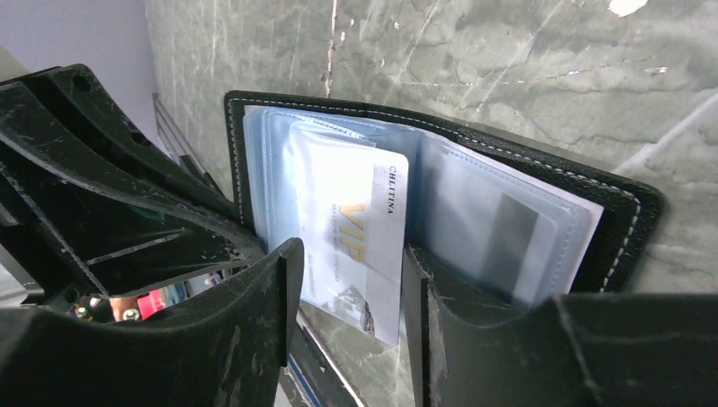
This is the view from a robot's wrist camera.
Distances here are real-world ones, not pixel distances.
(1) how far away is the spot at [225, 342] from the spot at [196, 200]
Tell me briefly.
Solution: 0.123 m or so.
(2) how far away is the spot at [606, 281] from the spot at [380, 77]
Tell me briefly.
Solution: 0.106 m or so.
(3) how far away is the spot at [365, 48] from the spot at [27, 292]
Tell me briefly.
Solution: 0.186 m or so.
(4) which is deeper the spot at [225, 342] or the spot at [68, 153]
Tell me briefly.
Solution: The spot at [68, 153] is further away.
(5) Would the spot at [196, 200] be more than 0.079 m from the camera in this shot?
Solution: Yes.
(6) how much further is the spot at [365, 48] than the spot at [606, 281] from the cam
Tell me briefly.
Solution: That's about 0.063 m.
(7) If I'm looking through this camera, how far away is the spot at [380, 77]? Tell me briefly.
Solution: About 0.150 m from the camera.
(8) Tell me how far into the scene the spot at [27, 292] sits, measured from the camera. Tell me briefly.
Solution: I'd say 0.165 m.
